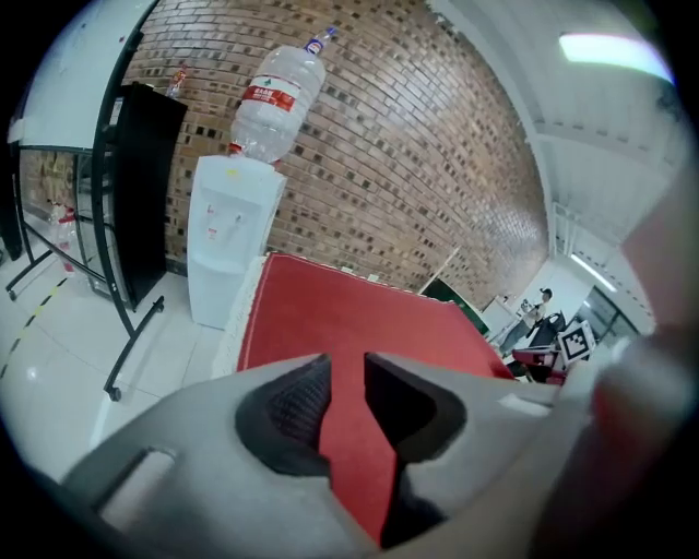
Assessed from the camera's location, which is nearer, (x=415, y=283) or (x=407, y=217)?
(x=407, y=217)

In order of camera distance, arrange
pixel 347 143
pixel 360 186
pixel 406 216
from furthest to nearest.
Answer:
1. pixel 406 216
2. pixel 360 186
3. pixel 347 143

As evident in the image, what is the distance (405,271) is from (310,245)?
841 mm

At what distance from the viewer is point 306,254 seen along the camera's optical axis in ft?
3.547

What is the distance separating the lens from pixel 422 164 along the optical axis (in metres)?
0.907

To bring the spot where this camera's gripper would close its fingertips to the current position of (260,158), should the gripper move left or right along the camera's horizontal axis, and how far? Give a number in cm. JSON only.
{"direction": "left", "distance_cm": 34.5}

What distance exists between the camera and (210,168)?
391 mm

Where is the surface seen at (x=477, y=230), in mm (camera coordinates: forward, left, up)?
(1375, -1267, 450)

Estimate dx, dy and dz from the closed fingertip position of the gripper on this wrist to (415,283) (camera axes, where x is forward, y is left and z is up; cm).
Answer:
(142.7, -62.6, -1.6)

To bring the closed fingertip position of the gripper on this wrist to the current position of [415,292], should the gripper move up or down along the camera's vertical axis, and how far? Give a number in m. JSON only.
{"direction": "down", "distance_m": 0.109}

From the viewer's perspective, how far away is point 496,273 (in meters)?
1.957

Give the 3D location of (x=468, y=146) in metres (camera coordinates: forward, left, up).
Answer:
(0.876, -0.868, 0.954)

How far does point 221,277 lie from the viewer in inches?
24.07

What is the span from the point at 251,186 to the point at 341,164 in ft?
1.789

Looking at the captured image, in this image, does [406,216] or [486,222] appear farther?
[486,222]

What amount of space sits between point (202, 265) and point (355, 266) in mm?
948

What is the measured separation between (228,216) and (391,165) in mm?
906

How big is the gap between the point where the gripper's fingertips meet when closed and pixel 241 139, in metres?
0.725

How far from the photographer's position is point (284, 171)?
2.500 ft

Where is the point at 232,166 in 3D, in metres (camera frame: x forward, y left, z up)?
(0.427, 0.396, 0.370)

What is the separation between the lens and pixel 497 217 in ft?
4.423

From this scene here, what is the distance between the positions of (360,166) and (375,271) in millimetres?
770

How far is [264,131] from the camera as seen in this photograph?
1.401ft

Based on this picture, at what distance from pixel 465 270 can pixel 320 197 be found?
172.5 centimetres

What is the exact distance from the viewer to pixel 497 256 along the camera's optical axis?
1.723 meters

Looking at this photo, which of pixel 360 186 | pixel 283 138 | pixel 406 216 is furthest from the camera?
pixel 406 216

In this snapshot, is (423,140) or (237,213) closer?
(237,213)
